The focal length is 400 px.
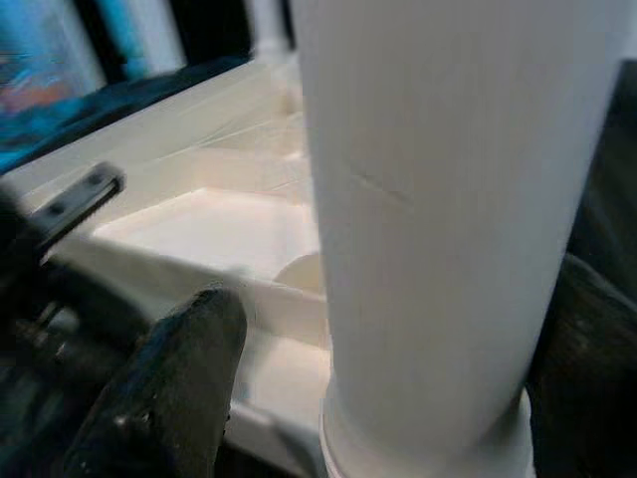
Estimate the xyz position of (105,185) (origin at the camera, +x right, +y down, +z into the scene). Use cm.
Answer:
(-8.2, -1.8, 15.2)

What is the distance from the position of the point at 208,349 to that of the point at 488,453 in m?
0.055

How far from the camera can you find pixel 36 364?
5.27 inches

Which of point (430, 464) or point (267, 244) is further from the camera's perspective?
point (267, 244)

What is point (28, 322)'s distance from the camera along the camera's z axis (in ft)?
0.438

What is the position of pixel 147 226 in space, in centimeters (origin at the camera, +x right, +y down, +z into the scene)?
(-12.0, -0.5, 28.1)

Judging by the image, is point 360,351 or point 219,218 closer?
point 360,351

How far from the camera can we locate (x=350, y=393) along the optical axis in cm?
7.5

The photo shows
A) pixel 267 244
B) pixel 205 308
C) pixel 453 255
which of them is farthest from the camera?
pixel 267 244

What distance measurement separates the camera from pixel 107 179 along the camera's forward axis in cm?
15.4

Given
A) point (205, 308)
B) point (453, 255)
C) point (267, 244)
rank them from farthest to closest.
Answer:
1. point (267, 244)
2. point (205, 308)
3. point (453, 255)

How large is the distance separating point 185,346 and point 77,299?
0.339 feet

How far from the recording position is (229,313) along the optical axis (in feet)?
0.283

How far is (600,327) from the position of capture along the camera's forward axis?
0.205 feet

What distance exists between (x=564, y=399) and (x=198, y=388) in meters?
0.058

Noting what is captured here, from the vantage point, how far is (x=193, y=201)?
0.311 metres

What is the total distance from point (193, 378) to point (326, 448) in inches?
1.35

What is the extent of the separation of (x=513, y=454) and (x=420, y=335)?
0.036 meters

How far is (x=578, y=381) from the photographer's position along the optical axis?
6.0cm

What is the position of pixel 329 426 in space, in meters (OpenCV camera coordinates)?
(0.002, 0.040, 0.083)

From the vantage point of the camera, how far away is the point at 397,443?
0.241 feet

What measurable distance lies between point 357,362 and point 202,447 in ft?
0.095
